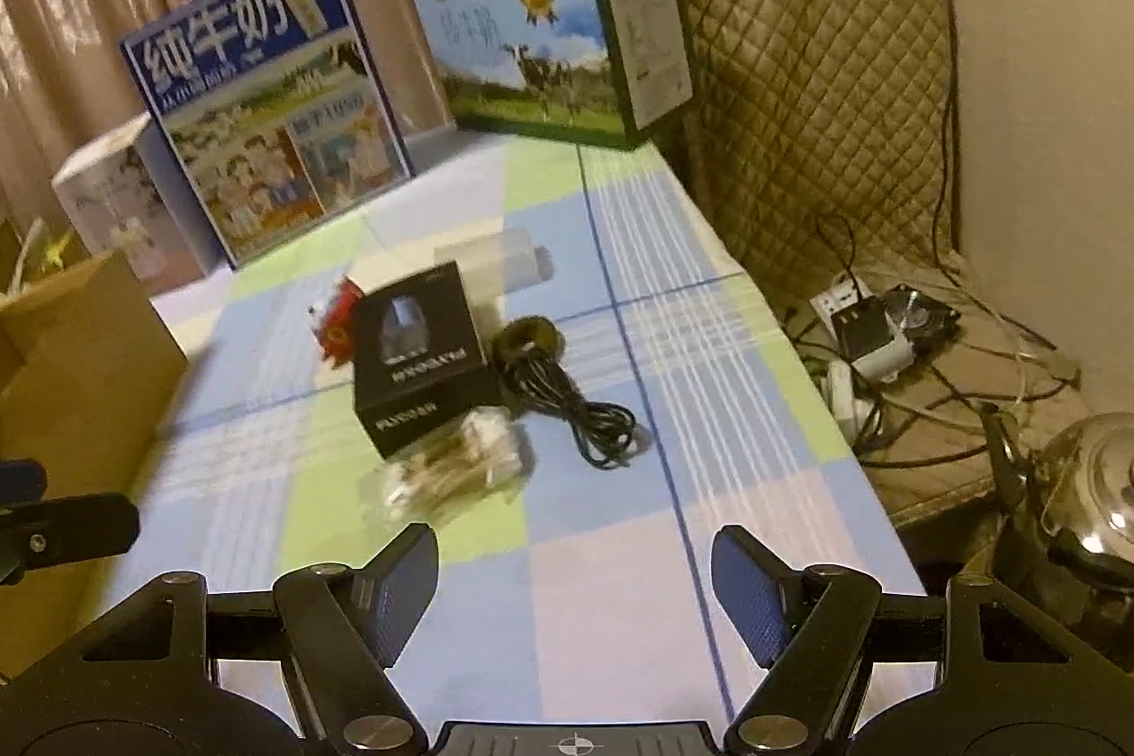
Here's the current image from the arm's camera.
Should a person facing the camera turn right to look at the kettle? no
Is more or less of the kettle found on the photo's left half than on its right half? less
